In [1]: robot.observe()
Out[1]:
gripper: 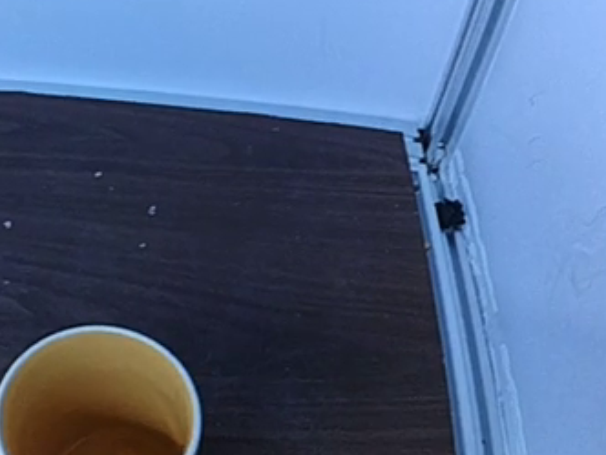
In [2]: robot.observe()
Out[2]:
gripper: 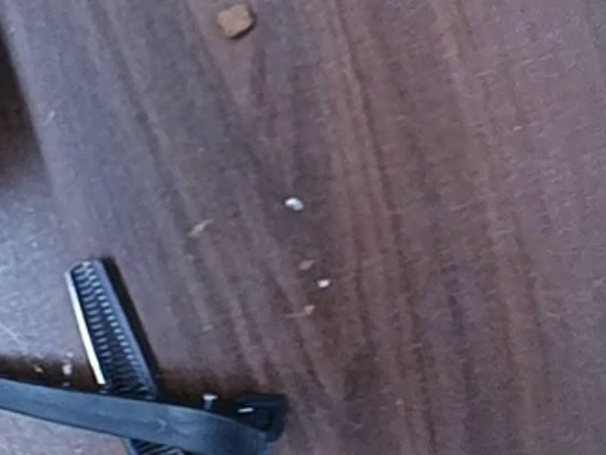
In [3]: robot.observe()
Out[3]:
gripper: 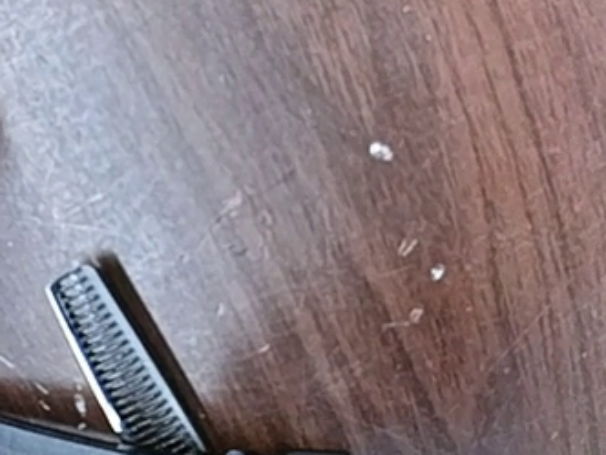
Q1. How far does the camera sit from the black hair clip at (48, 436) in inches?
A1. Approximately 4.3 inches.

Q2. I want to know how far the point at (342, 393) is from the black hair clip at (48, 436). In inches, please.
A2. Approximately 2.2 inches.

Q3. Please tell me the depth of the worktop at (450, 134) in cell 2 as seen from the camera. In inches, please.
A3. Approximately 6.3 inches.

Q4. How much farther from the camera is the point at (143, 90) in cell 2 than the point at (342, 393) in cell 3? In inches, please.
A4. 1.8 inches.

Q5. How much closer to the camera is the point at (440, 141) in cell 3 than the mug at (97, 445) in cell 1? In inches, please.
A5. 9.0 inches.

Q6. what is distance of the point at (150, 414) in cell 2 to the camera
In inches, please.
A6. Approximately 5.8 inches.

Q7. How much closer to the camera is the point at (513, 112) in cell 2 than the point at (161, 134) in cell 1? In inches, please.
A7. 14.5 inches.

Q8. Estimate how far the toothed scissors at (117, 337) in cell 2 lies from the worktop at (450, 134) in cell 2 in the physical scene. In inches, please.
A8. Approximately 4.0 inches.

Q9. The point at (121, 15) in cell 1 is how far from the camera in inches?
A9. Approximately 20.2 inches.

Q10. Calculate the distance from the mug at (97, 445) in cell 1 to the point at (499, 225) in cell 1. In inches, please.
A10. Approximately 14.3 inches.

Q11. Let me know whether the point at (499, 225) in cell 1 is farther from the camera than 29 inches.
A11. No.

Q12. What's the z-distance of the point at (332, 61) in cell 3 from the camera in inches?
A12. Approximately 3.6 inches.

